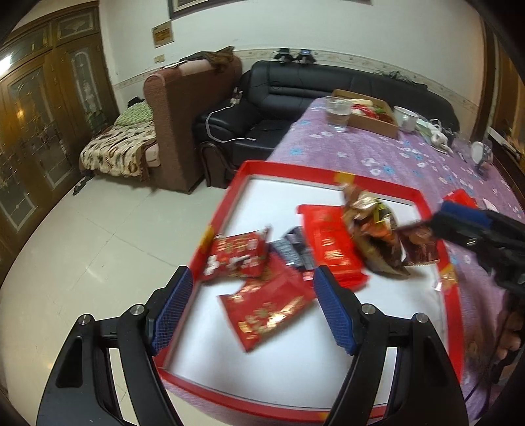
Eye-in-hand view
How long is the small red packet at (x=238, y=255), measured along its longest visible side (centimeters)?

5 centimeters.

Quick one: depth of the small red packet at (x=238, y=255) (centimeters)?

16 centimeters.

